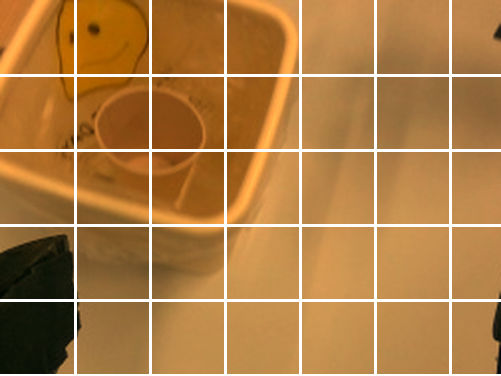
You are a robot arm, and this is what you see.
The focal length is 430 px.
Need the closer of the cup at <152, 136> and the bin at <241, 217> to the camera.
bin
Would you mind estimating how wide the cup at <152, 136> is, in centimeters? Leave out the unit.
8.3
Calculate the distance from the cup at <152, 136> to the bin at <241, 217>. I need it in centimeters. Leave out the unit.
17.4
